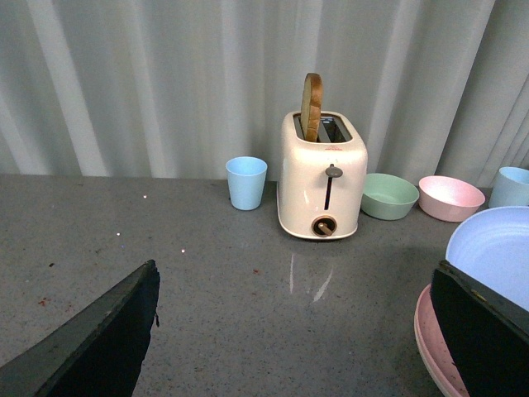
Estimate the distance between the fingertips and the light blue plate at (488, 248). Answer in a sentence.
The Euclidean distance from the gripper fingertips to the light blue plate is 34.7 cm.
